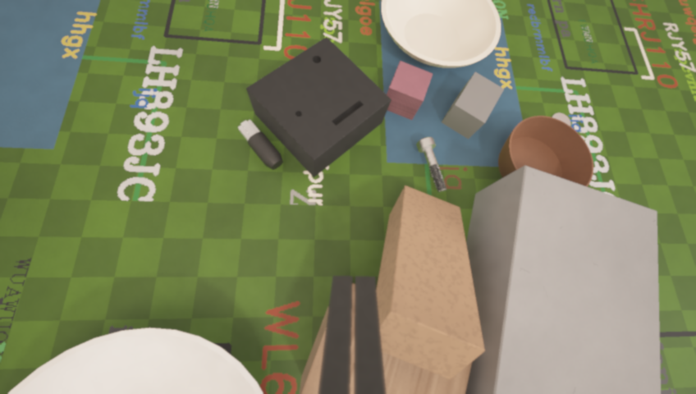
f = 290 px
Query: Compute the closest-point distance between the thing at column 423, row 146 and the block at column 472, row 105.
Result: 0.03 metres.
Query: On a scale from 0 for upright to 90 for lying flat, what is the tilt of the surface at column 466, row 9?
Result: 47°.
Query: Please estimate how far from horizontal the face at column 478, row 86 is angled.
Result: 0°.
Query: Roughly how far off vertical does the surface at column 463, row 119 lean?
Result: 0°.
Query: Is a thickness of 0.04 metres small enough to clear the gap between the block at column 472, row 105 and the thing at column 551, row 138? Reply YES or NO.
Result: NO.
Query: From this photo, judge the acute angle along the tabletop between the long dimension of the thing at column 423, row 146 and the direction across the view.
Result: 75°.
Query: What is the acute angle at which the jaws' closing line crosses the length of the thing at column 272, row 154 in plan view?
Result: 49°.
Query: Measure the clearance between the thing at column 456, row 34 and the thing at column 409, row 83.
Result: 0.01 metres.
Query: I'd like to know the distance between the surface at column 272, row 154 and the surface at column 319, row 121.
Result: 0.05 metres.
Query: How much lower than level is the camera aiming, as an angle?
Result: 72°.
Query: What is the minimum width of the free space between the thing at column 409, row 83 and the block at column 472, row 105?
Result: 0.03 metres.
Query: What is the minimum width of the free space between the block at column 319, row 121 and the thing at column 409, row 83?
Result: 0.01 metres.
